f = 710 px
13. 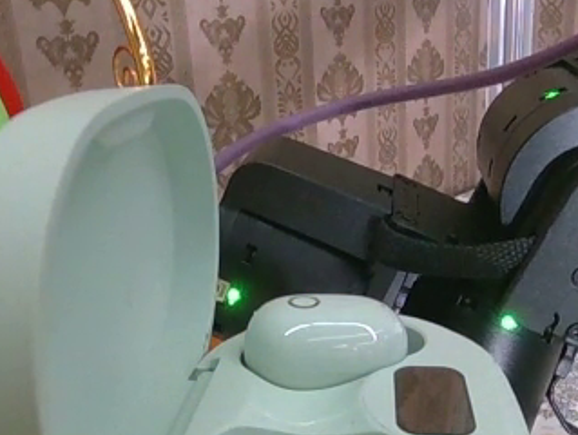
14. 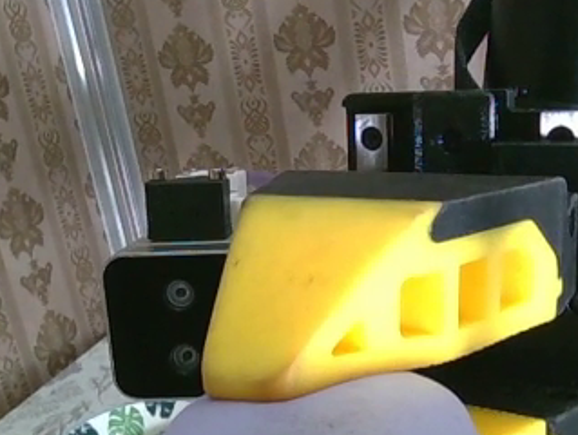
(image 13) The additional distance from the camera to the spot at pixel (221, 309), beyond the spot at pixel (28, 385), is 6.6 in.
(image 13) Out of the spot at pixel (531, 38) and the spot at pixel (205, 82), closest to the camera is the spot at pixel (205, 82).
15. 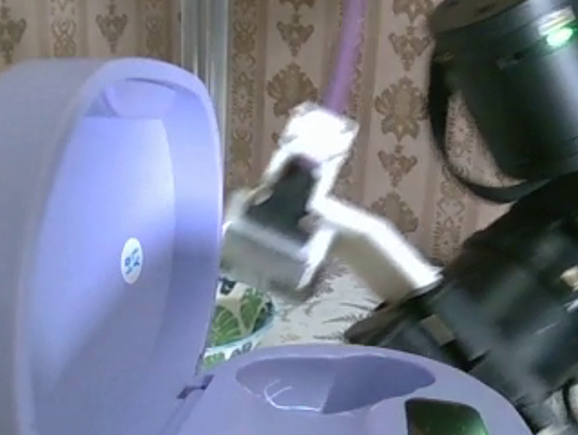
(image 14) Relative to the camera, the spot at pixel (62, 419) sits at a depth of 25.8 in.
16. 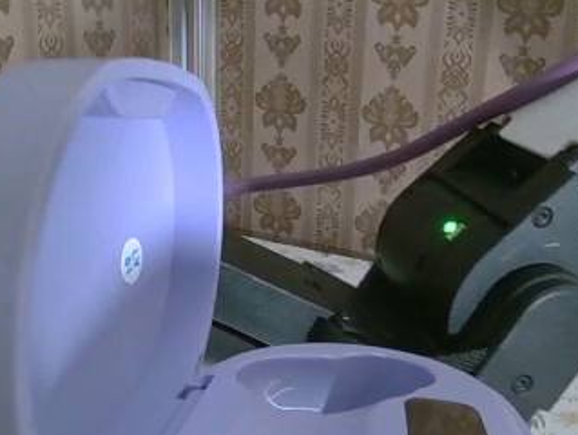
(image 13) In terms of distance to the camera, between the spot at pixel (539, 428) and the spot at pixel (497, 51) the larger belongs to the spot at pixel (497, 51).
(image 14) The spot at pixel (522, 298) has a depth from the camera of 4.7 in.
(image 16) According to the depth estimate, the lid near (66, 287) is 2.8 in from the camera.
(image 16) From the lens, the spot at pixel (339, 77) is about 32.6 in away.
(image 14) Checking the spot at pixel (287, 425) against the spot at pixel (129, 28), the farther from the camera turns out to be the spot at pixel (129, 28).
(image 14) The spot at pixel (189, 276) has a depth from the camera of 7.3 in.
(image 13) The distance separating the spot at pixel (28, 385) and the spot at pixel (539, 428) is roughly 17.4 in.
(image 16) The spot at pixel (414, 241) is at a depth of 9.2 in.
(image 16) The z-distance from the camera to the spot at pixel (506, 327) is 7.7 in.
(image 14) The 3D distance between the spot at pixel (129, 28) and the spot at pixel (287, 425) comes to 30.8 in.
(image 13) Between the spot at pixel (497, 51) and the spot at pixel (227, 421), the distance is 34.9 in.
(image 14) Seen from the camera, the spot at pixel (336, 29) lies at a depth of 28.5 in.
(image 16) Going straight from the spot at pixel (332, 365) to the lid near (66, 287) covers 1.3 in.
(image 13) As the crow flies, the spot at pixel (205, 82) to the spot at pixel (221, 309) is 17.0 in.
